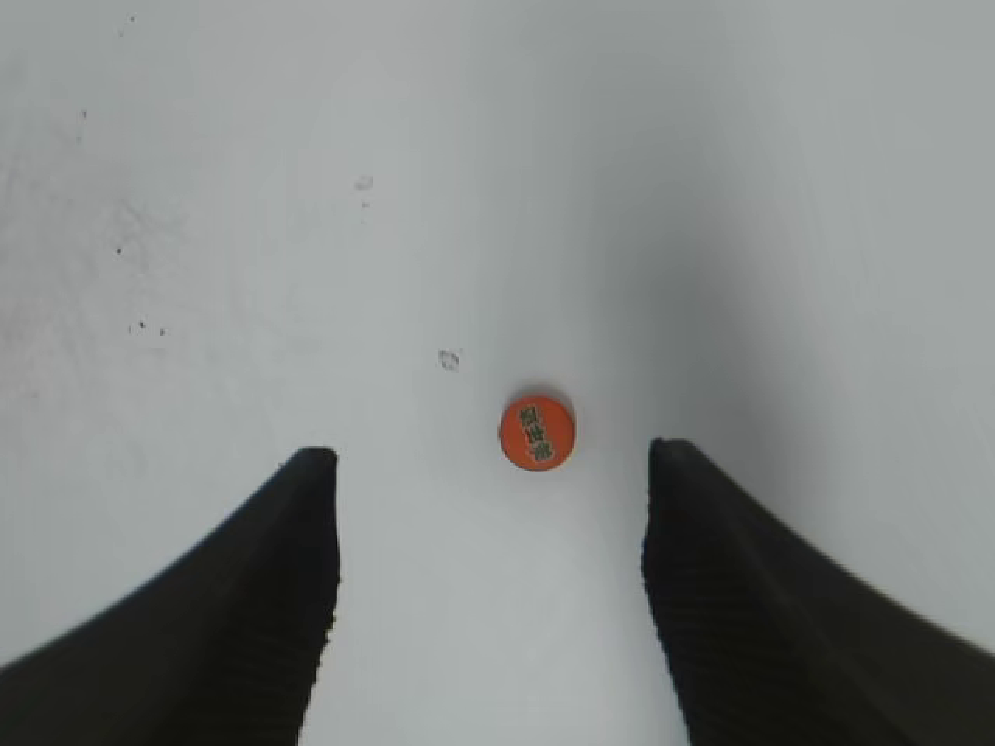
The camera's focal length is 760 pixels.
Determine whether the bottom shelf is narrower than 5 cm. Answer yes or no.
This photo doesn't show any bottom shelf.

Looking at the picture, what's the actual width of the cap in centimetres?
Approx. 2.8 cm

